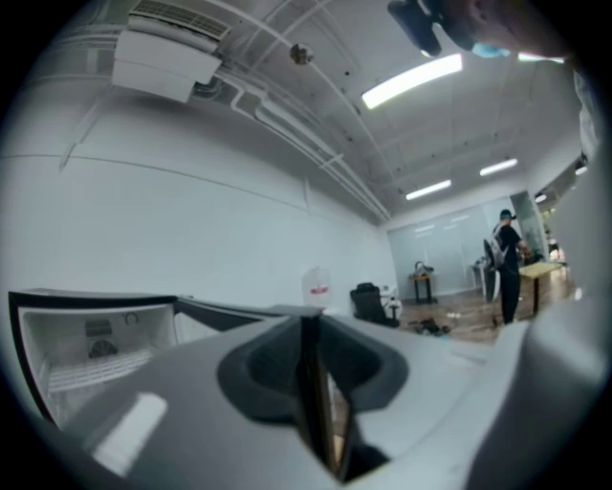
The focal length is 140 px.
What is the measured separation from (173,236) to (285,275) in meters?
1.036

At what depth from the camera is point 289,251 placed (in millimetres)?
1572

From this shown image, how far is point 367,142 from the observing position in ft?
8.428

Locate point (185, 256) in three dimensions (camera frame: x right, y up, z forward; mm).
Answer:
(-844, -72, 828)

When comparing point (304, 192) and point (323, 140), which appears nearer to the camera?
point (323, 140)

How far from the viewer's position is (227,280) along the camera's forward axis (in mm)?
1014

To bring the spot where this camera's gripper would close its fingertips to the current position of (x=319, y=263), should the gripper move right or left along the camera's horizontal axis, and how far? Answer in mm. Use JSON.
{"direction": "right", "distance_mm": 174}

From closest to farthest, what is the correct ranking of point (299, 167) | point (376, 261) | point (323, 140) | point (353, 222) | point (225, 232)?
point (225, 232), point (323, 140), point (299, 167), point (353, 222), point (376, 261)

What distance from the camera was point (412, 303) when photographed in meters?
3.396

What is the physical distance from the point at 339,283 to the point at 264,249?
53.44 inches

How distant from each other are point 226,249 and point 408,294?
5185 mm

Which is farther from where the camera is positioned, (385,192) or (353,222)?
(385,192)

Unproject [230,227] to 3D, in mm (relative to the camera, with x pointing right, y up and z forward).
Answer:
(-644, 157, 1142)

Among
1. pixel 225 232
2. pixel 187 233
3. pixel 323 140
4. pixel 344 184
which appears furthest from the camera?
pixel 344 184

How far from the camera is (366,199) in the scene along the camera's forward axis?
9.739 ft

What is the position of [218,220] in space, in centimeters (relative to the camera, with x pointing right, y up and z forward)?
(-72.4, 20.7, 107.2)

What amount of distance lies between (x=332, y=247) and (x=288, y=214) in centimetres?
92.3

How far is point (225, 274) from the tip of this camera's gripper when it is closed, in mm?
1121

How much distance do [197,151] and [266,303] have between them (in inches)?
60.96

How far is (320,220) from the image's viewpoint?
2.197m

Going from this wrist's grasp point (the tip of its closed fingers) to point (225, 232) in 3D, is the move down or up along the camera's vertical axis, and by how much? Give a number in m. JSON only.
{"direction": "up", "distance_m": 0.166}

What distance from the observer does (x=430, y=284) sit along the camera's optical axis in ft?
11.567

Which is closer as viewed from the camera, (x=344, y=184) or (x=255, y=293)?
(x=255, y=293)

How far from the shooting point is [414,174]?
3.230 m

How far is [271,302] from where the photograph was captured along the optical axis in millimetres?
1247

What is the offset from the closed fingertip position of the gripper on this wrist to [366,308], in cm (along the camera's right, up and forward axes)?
(98.3, -98.4, 204.9)

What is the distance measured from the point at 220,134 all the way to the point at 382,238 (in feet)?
16.581
